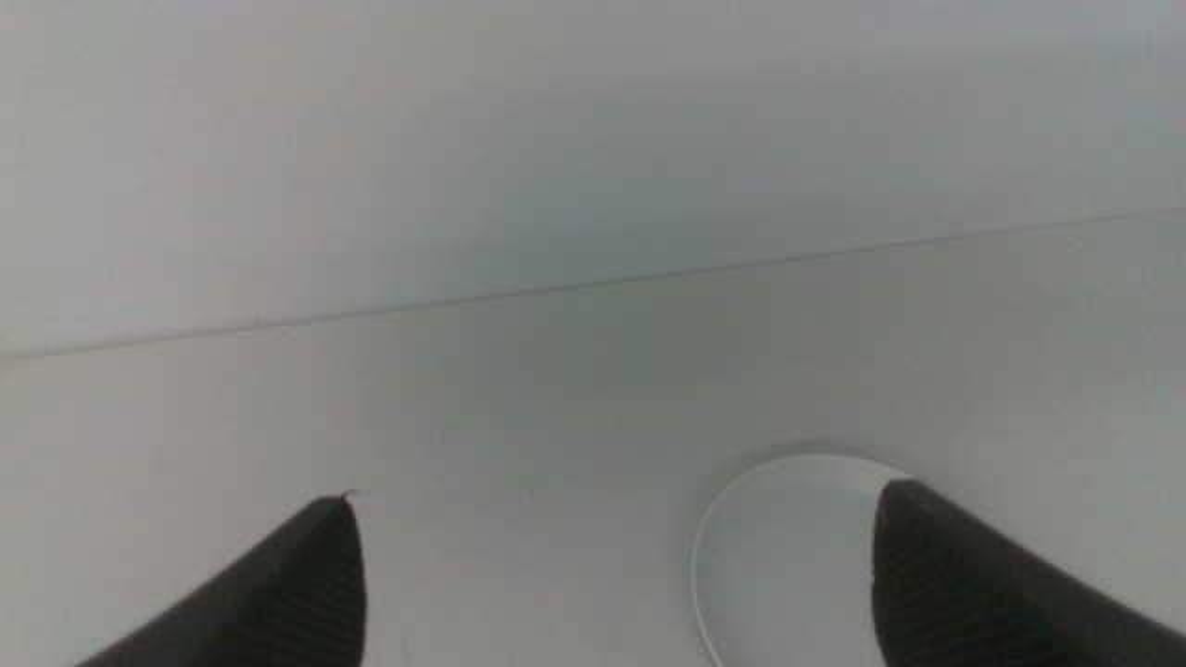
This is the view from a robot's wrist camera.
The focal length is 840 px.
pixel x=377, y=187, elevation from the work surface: 11.3 centimetres
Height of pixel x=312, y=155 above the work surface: 14.2 centimetres
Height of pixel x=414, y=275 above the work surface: 3.1 centimetres
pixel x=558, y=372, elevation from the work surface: 0.0 centimetres
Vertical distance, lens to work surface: 44.6 centimetres
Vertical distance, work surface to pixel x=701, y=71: 17.4 centimetres
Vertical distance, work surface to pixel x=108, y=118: 18.1 centimetres
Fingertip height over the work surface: 34.1 centimetres
